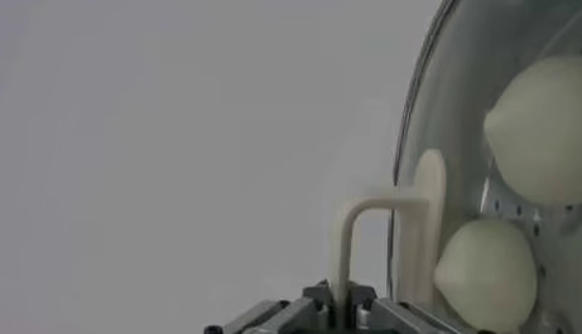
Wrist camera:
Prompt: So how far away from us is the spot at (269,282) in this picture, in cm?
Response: ~50.6 cm

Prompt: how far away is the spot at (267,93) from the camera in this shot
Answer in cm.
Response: ~48.5 cm

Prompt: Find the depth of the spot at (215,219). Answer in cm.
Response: ~49.1 cm

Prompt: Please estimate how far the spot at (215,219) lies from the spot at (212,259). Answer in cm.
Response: ~4.7 cm

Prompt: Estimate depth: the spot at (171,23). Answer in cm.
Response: ~47.6 cm

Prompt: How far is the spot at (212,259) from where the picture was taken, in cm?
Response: ~49.5 cm

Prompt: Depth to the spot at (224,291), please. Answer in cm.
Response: ~50.2 cm

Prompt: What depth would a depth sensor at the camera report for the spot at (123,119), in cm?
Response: ~47.9 cm

